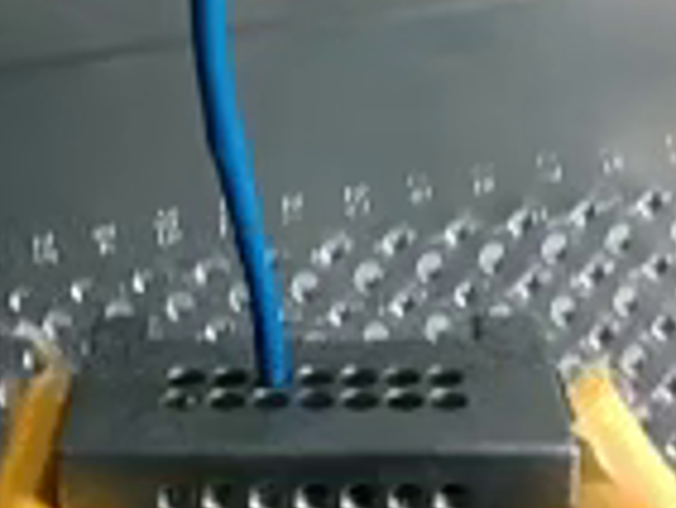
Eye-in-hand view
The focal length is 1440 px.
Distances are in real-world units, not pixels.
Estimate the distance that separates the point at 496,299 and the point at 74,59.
15.1 centimeters
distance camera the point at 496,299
45.7 centimeters
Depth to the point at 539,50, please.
43.6 centimeters
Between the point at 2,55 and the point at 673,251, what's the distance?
21.6 centimeters
